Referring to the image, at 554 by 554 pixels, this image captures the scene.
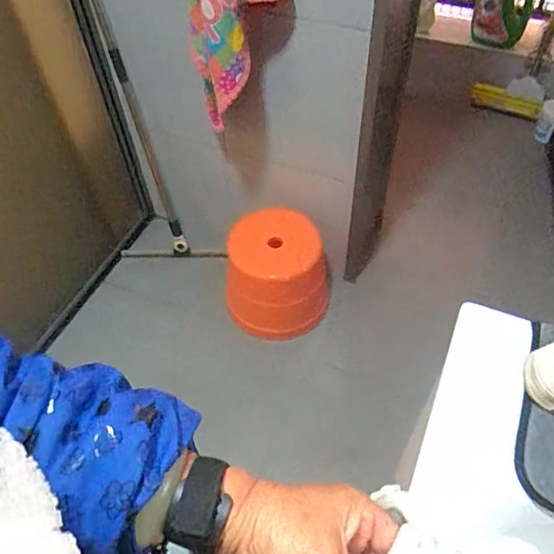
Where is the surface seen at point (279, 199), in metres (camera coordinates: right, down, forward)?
(0.007, -0.228, 1.524)

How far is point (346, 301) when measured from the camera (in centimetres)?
156.0

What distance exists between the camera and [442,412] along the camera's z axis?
0.52m

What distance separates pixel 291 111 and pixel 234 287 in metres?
0.47

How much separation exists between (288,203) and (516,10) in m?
1.20

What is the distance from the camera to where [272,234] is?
1414 mm

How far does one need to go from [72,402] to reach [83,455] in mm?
34

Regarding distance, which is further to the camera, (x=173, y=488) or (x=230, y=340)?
(x=230, y=340)

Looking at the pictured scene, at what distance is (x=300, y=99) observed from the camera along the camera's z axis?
4.038 ft

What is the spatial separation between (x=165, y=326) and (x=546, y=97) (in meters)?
1.58

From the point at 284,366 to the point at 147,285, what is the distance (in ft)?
1.60

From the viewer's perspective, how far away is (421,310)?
146.8cm

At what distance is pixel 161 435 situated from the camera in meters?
0.32

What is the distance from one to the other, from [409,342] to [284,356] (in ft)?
1.22

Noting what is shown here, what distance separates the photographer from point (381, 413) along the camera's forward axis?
1.48m

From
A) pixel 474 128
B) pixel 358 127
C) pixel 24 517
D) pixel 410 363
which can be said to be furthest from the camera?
pixel 474 128

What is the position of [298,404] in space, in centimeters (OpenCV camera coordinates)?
(6.3, 37.9, 154.6)

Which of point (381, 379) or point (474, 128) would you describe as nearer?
point (381, 379)

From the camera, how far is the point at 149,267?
63.89 inches

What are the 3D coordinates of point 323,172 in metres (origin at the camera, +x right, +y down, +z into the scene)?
(0.129, -0.288, 1.429)

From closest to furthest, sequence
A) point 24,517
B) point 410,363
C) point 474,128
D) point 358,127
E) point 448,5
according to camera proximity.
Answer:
point 24,517 → point 358,127 → point 410,363 → point 448,5 → point 474,128

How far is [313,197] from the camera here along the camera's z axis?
150.2 cm

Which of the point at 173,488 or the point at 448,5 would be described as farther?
the point at 448,5
